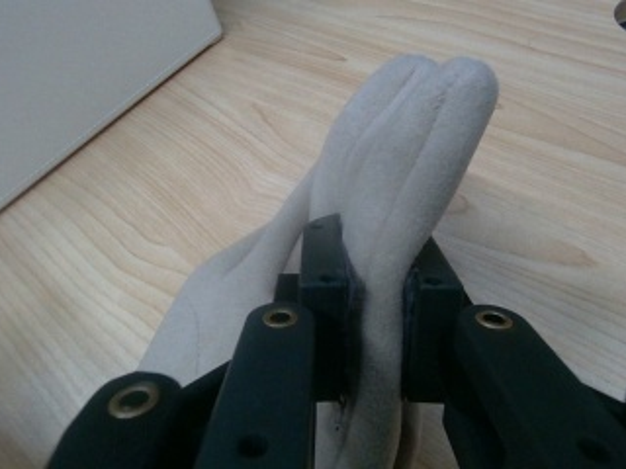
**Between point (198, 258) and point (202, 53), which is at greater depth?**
point (202, 53)

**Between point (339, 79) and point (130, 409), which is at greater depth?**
point (339, 79)

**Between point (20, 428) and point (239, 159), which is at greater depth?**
point (239, 159)

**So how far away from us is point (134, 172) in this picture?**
241 mm

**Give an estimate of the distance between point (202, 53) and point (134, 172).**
108 mm

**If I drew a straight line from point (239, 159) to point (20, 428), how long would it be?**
153 mm

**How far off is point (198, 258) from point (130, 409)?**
144 mm

